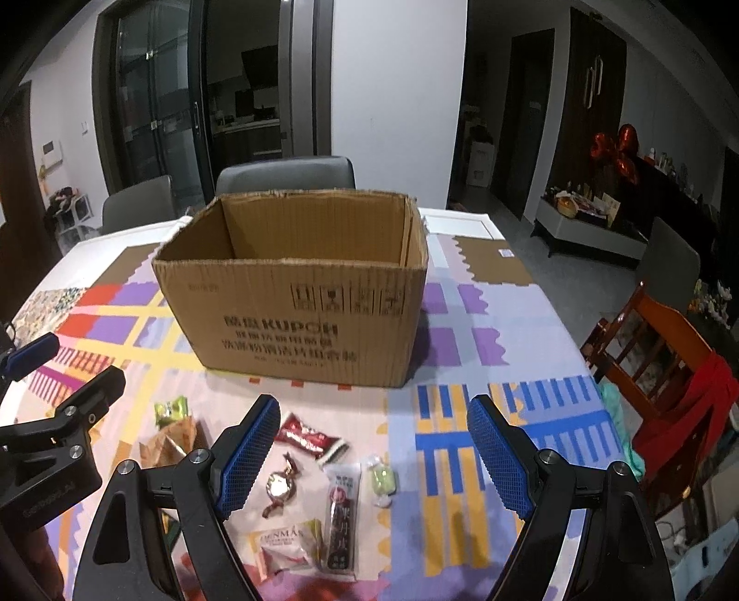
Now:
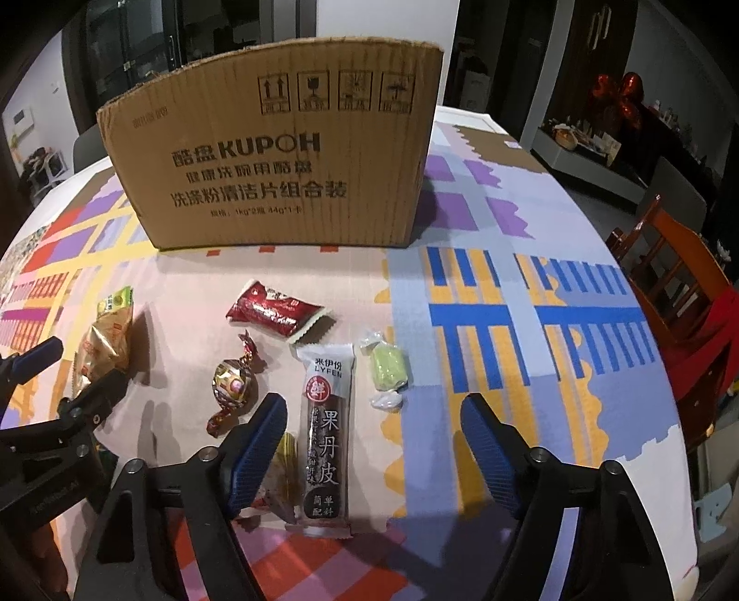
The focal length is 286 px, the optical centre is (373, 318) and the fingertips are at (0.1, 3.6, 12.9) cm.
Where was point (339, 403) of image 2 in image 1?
[350, 503]
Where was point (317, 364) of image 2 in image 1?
[337, 480]
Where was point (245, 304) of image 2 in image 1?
[287, 434]
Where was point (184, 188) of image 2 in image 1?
[233, 339]
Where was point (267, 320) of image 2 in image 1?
[302, 447]
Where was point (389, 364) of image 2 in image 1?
[383, 478]
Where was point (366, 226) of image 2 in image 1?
[371, 377]
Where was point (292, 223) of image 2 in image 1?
[317, 372]
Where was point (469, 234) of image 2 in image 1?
[452, 370]
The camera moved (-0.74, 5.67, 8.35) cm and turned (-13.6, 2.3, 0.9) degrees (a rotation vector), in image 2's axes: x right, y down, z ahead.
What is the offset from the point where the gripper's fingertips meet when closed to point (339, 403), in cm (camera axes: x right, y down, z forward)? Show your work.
Same point in image 1: (350, 503)
Lens distortion: too large to triangulate
Estimated depth ≈ 14.1 cm
Right of the camera ≈ -1.8 cm
Down from the camera ≈ 4.4 cm
From the fingertips = (right, down, depth) − fingertips = (-1.8, 4.4, 14.1) − (0.1, 3.6, 12.9) = (-1.9, 0.8, 1.2) cm
Between the fingers? maybe
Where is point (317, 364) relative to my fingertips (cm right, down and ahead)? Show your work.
Same point in image 1: (337, 480)
Lens distortion: too large to triangulate
Estimated depth ≈ 14.5 cm
Right of the camera = (x − centre x) × depth / focal length = (317 − 373) × 14.5 / 286 = -2.8 cm
Down from the camera = (y − centre y) × depth / focal length = (364 − 318) × 14.5 / 286 = 2.3 cm
From the fingertips = (right, down, depth) − fingertips = (-2.8, 2.3, 14.5) − (0.1, 3.6, 12.9) = (-2.9, -1.3, 1.6) cm
Between the fingers? no
